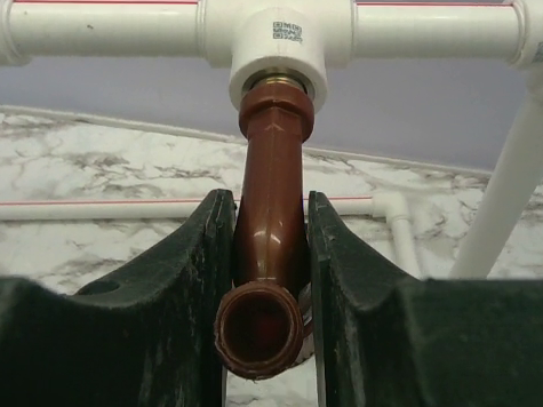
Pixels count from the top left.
my fingertips and the white pipe at 541,124: how far apart?
Options: 15.7 centimetres | 7.6 centimetres | 3.7 centimetres | 32.4 centimetres
15.7 centimetres
Sideways, where's the brown faucet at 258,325 compared to the fingertips?
0.2 centimetres to the left
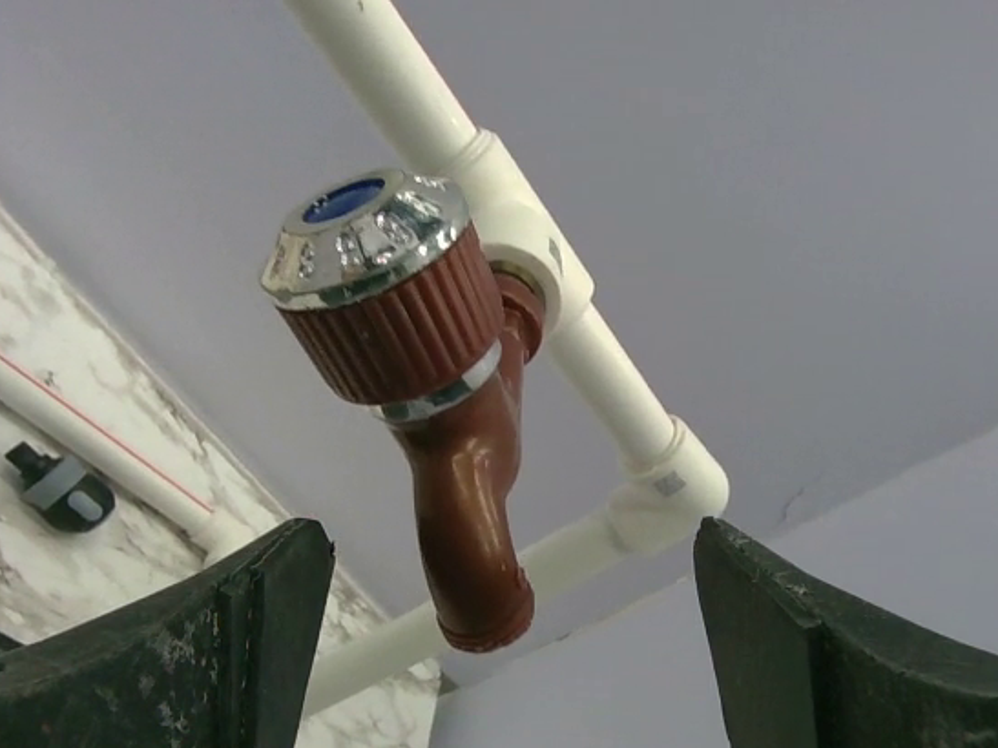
my fingertips and the white pipe at 367,41: how far apart?
Options: 13.7 centimetres | 26.8 centimetres
13.7 centimetres
Sideways, where's the brown faucet at 424,332 compared to the fingertips?
1.3 centimetres to the left
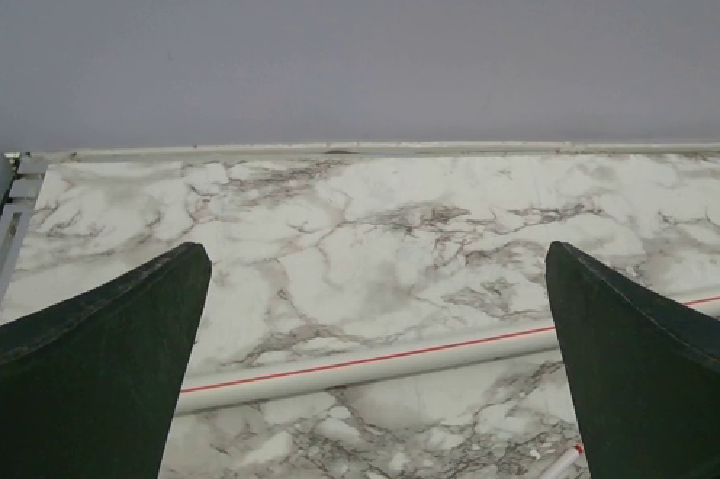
my fingertips and the low red-striped pipe at 315,373: how far apart?
Options: 36.6 centimetres | 272.0 centimetres | 139.3 centimetres | 71.4 centimetres
36.6 centimetres
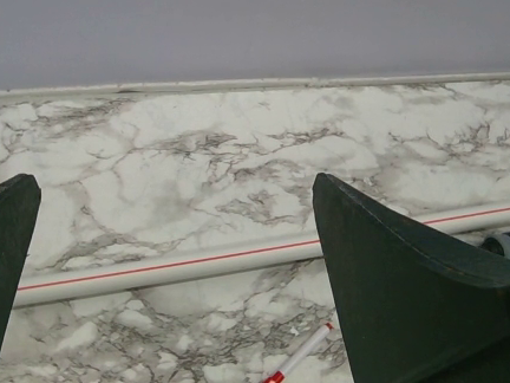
my fingertips and the white pipe at 39,289: how far apart?
Options: 37.2 centimetres | 17.5 centimetres | 79.0 centimetres
37.2 centimetres
